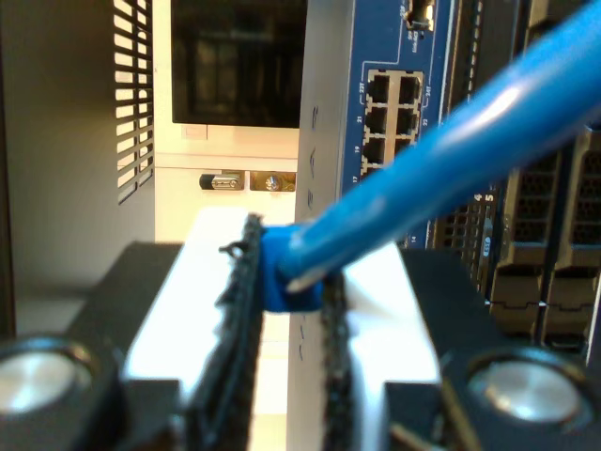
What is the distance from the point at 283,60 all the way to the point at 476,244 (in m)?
2.203

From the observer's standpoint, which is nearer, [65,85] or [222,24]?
[65,85]

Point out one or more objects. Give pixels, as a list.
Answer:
- bright blue cable [451,149]

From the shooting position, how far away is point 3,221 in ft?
0.844

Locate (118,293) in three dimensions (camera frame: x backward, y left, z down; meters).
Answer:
(-0.081, 0.026, 0.010)

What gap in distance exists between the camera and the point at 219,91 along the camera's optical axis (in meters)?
2.363

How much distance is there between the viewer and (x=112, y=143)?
0.440 meters

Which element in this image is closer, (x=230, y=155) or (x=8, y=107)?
(x=8, y=107)

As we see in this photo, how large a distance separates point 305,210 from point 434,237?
0.484 ft

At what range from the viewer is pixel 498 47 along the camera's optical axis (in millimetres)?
253

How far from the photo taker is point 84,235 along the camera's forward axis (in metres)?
0.375

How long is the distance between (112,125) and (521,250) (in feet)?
1.021

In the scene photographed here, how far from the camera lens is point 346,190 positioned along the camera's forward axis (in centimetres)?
27.1

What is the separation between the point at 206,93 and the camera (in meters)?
2.357

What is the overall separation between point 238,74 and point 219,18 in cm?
22.5

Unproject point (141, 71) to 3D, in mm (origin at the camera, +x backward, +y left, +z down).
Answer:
(-542, 157, -143)

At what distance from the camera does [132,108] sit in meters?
0.512

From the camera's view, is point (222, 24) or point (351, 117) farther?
point (222, 24)
